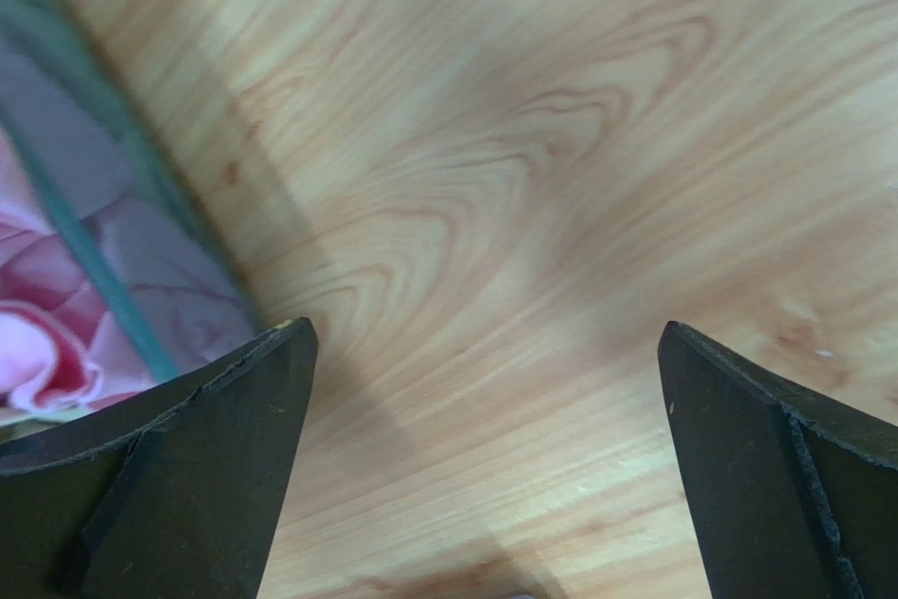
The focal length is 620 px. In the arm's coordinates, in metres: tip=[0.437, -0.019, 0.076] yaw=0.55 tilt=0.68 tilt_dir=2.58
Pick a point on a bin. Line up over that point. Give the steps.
Bin: pixel (88, 257)
Where the gripper would land: (552, 272)
Error right in the picture ≈ -0.109 m
Error up in the picture ≈ 0.014 m
Picture right, in the arm's axes = (cos(yaw), sin(yaw)) = (cos(0.55), sin(0.55)) = (0.853, 0.523)
Picture up, in the arm's axes = (-sin(yaw), cos(yaw)) = (-0.523, 0.853)
Move = error right * picture right + error up * picture up = -0.109 * (0.853, 0.523) + 0.014 * (-0.523, 0.853) = (-0.100, -0.045) m
Goal = tip + move = (0.437, -0.019) + (-0.100, -0.045) = (0.337, -0.064) m
Distance to move = sqrt((-0.100)^2 + (-0.045)^2) = 0.110 m
Lined up before the move (within 0.02 m)? 0.110 >= 0.02, so no
